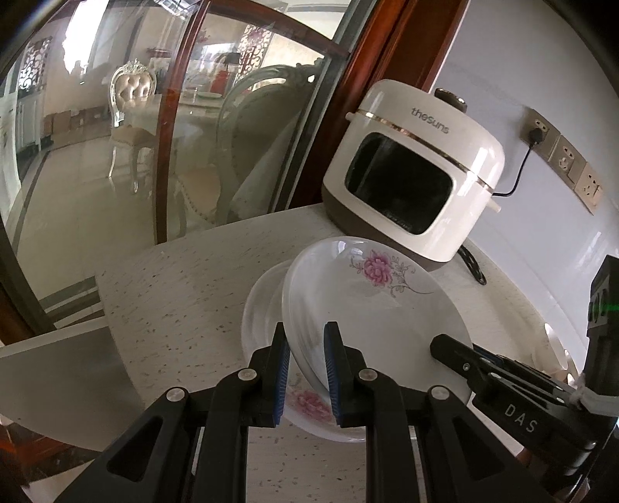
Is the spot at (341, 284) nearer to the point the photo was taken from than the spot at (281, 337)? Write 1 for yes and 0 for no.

0

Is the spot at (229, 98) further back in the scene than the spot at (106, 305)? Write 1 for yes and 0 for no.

1

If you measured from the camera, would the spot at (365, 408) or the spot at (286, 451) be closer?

the spot at (365, 408)

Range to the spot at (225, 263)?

about 20.2 cm

